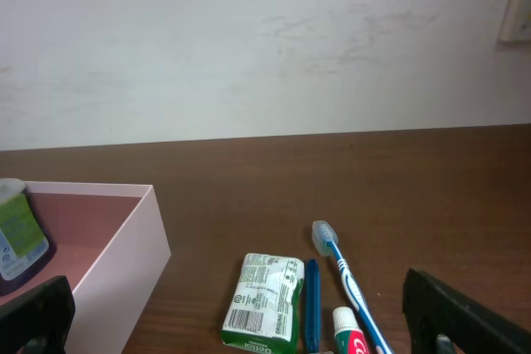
If this photo were mirrored left to right, would the toothpaste tube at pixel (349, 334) end up on the right half? -> no
Were the toothpaste tube exchanged with an item placed at the very middle of the picture, in which direction, right or left, would the item be carried? -> right
